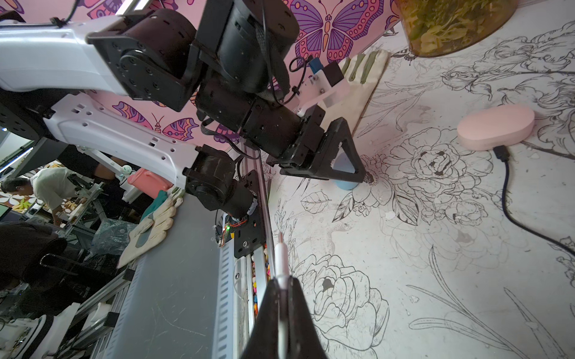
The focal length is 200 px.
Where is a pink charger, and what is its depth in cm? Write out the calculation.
Position in the image: (502, 125)
Opposite edges: (492, 107), (500, 145)
Span in the image = √((500 - 492)² + (145 - 107)²) = 39 px
Actual span ≈ 4.2 cm
Depth = focal length × actual span / span in the image = 200 × 4.2 / 39 = 21.5 cm
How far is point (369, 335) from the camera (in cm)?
20.6
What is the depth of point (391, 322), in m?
0.200
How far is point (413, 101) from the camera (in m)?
0.329
